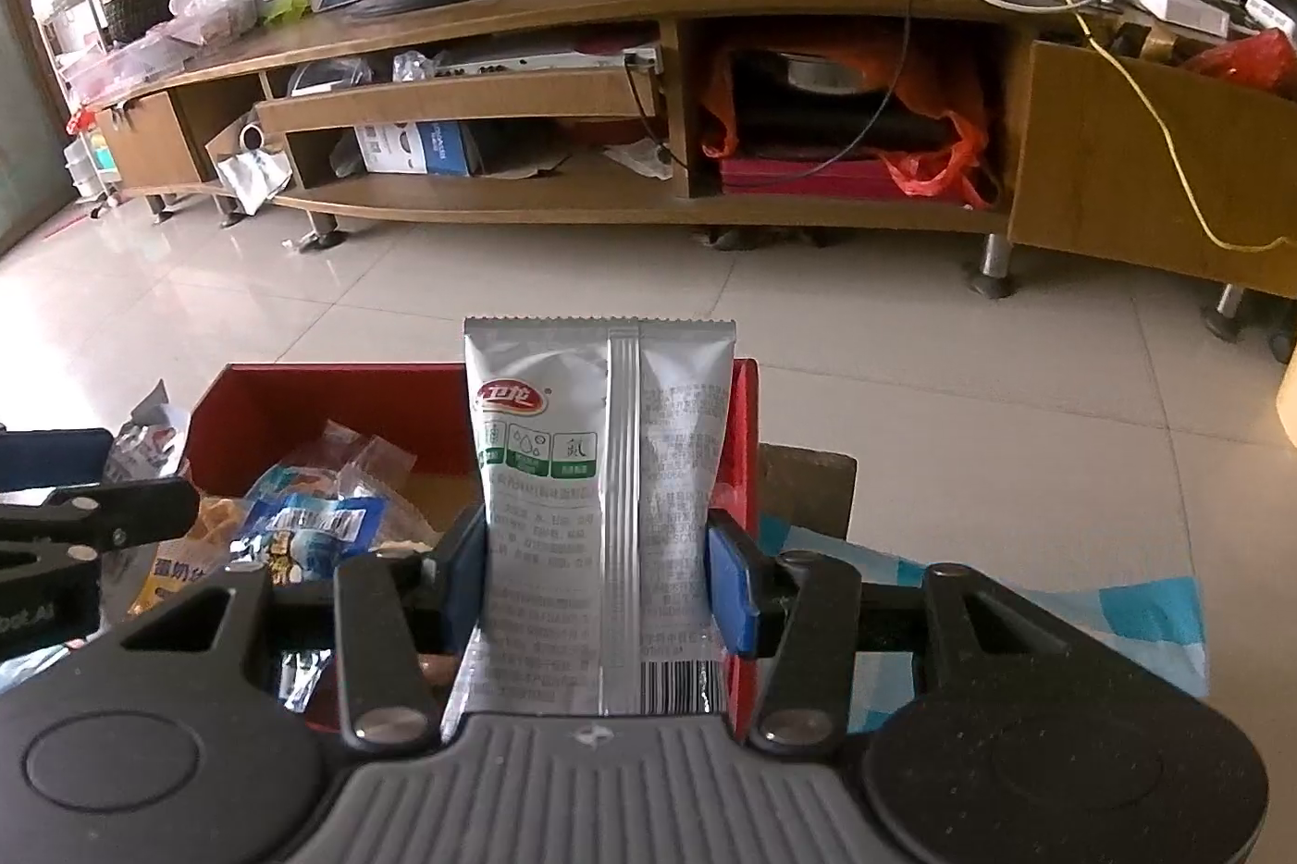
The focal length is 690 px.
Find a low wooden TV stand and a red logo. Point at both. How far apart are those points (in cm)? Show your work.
Low wooden TV stand: at (1082, 167), depth ≈ 57.4 cm
Red logo: at (512, 397), depth ≈ 15.5 cm
Difference across the image ≈ 57.8 cm
Depth difference = 57.4 - 15.5 = 41.9 cm
Straight-line distance = sqrt(difference across the image^2 + depth difference^2) = sqrt(57.8^2 + 41.9^2) = 71.4 cm
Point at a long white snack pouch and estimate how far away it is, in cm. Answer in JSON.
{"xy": [599, 422], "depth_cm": 15.0}
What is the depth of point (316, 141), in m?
1.107
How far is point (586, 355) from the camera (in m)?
0.161
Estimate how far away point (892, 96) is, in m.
0.741
